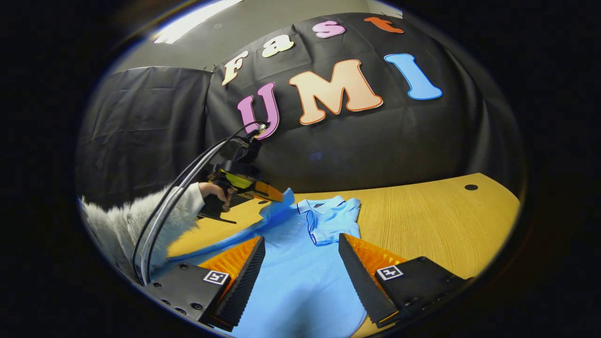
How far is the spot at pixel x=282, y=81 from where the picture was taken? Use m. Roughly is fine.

0.60

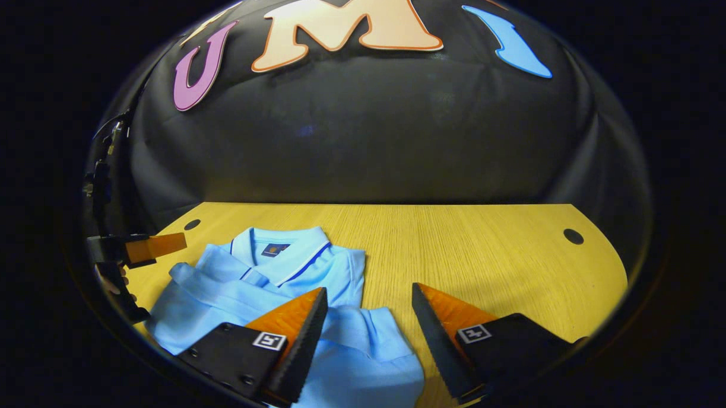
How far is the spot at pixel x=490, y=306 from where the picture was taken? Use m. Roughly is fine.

0.14

